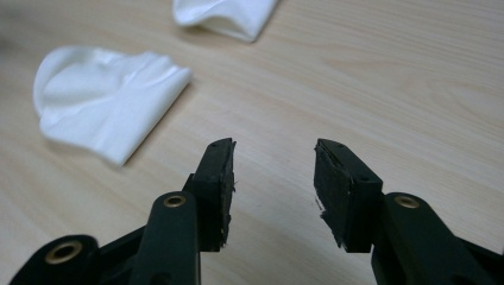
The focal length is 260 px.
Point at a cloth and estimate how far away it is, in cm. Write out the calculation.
Position in the image: (106, 92)
Edges: (38, 71), (160, 117)
Size in pixels = √((160 - 38)² + (117 - 71)²) = 130 px
Real size ≈ 9.4 cm
Distance from the camera = focal length × real size / size in pixels = 260 × 9.4 / 130 = 18.8 cm
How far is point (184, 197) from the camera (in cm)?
7.0
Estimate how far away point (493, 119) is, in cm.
17.0
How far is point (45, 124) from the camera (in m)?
0.172
